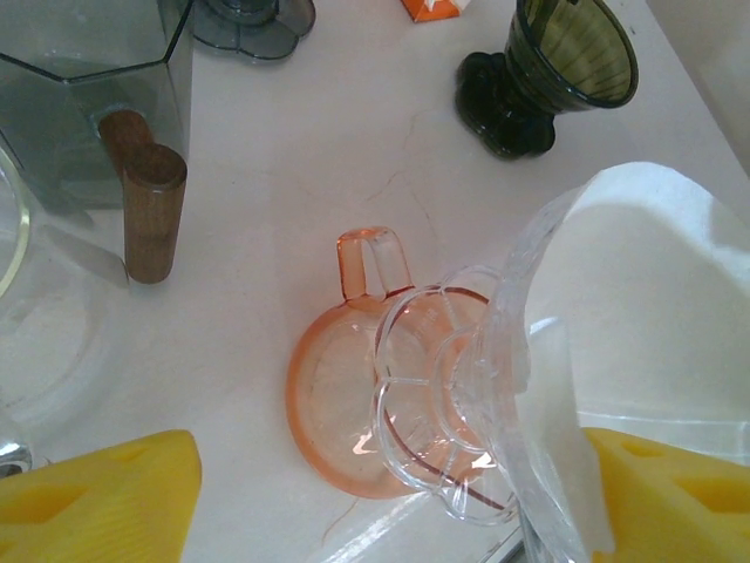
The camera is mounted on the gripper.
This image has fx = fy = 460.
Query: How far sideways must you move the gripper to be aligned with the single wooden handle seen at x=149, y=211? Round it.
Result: 3 inches left.
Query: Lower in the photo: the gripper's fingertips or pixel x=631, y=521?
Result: Pixel x=631, y=521.
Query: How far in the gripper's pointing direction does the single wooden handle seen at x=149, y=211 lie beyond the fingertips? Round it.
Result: 3 inches.
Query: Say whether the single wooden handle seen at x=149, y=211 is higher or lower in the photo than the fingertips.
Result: Higher.
